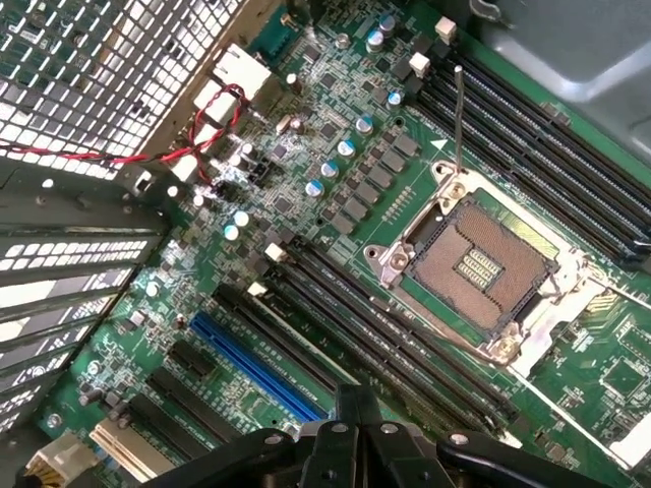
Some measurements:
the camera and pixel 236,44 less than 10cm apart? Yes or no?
No.
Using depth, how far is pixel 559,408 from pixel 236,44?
24.4cm.
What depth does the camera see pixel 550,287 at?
20.2cm.
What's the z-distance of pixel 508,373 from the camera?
20.5cm.
